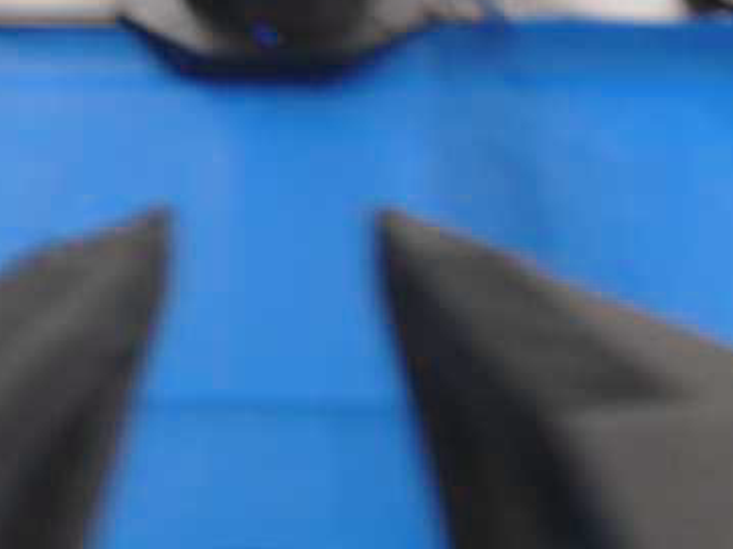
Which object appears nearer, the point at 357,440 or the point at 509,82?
the point at 357,440

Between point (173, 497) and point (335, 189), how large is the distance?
0.214 metres

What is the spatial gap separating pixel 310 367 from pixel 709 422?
461mm

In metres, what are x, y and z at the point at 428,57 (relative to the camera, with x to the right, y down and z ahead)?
(0.037, -0.129, 0.765)

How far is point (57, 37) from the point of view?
75.1 centimetres

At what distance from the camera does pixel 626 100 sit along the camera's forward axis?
2.441ft

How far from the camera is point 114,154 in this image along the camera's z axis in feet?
2.212

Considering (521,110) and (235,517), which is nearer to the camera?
(235,517)

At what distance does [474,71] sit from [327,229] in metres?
0.177

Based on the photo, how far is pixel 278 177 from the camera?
0.665m

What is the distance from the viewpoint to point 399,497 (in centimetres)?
50.8

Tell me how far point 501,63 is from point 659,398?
0.667 m

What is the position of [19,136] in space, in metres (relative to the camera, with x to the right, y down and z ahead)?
(-0.187, -0.074, 0.682)

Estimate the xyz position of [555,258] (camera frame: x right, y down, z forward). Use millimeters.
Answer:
(20, -2, 139)

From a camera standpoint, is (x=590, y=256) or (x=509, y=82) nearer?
(x=590, y=256)

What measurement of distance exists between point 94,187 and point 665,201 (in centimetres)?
29.1

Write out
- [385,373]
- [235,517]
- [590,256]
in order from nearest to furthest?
[590,256]
[235,517]
[385,373]

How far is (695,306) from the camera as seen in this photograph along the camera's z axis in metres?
0.119

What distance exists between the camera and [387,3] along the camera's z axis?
2.538 ft

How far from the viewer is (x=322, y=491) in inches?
20.01

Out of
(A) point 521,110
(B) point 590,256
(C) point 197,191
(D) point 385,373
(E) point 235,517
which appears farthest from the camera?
(A) point 521,110

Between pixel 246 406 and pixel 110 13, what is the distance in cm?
33.1

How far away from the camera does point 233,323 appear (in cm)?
57.8
